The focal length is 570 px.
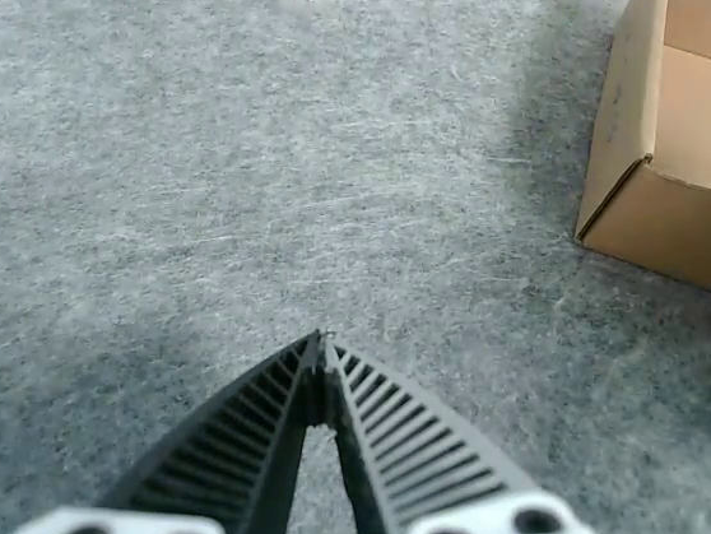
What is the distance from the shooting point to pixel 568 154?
252 mm

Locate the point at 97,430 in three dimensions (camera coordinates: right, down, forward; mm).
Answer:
(-77, 49, 174)

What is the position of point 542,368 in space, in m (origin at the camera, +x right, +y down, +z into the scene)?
(0.064, 0.035, 0.196)

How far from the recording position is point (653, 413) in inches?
7.50

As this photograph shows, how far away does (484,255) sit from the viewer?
21.9 cm

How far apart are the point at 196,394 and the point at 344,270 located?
0.067 meters

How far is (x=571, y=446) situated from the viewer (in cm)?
18.2

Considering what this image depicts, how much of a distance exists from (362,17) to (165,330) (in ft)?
0.630

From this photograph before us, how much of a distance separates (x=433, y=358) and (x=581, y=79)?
0.172m

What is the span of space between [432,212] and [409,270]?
0.098ft

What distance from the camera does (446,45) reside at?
28.7 centimetres

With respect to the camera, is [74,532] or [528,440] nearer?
[74,532]

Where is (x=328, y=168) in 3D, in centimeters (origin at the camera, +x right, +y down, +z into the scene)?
(-1.1, -4.0, 23.7)

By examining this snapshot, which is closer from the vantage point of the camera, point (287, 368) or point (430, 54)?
point (287, 368)

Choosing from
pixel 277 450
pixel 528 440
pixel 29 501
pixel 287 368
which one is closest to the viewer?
pixel 277 450

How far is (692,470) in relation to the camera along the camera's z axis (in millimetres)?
182

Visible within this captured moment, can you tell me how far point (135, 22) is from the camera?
278 mm

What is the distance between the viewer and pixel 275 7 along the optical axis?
11.53 inches

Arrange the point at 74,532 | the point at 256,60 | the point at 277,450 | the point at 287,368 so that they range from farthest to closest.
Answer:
the point at 256,60 > the point at 287,368 > the point at 277,450 > the point at 74,532

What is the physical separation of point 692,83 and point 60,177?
0.955 feet

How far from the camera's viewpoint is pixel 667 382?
197 mm

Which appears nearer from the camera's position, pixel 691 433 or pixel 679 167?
pixel 691 433

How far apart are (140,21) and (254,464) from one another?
0.841 feet
